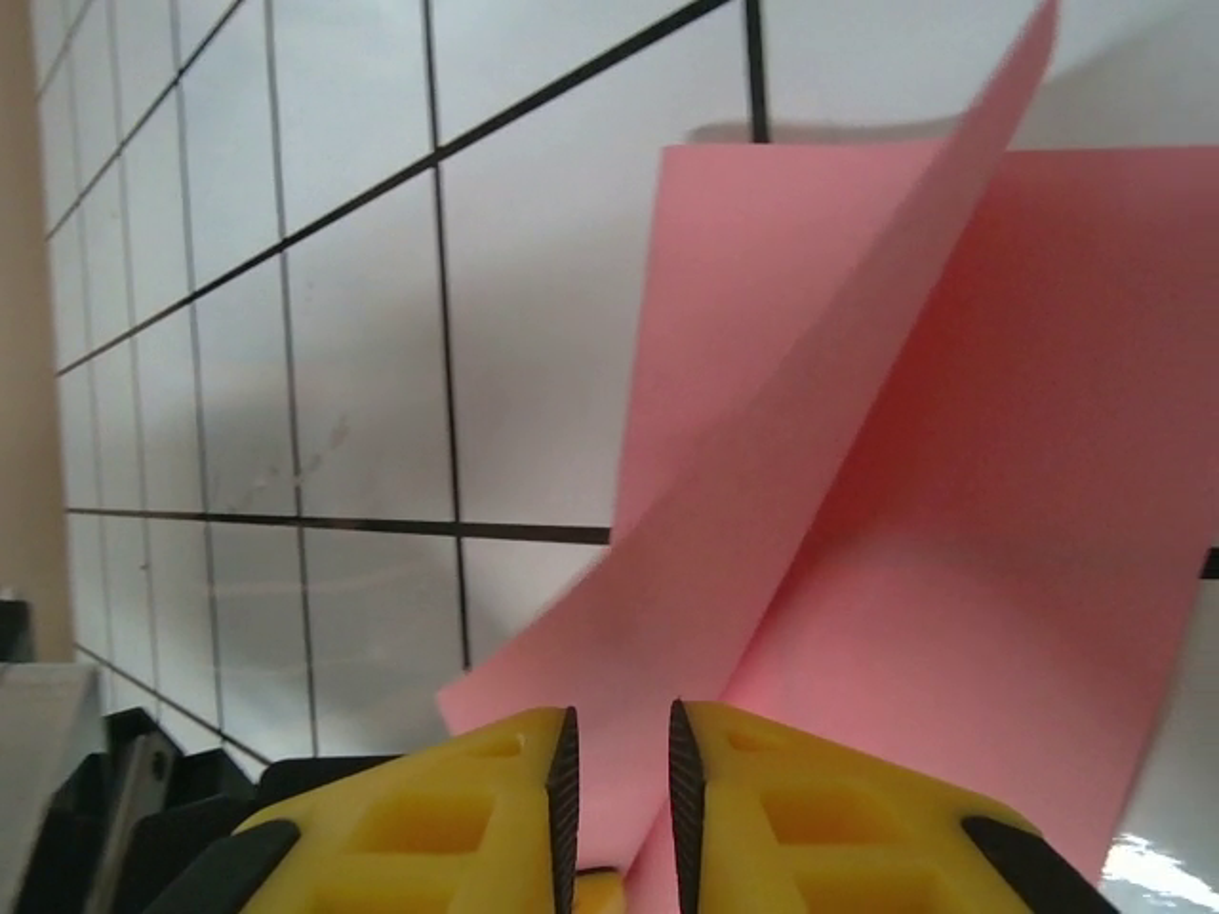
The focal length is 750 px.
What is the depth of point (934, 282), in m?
0.112
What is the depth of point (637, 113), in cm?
15.2
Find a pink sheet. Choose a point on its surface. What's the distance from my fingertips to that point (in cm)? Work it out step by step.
Where the fingertips would meet: pixel (625, 742), depth ≈ 9.3 cm
Pink sheet: pixel (959, 518), depth ≈ 11.2 cm
Ahead = object depth - fingertip depth = 11.2 - 9.3 = 1.9 cm
Right of the fingertips ≈ 5.0 cm
Down from the fingertips ≈ -2.6 cm
Total distance = √(ahead² + right² + down²) = √(1.9² + 5.0² + (-2.6)²) = 5.9 cm
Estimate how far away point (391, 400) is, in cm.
22.3
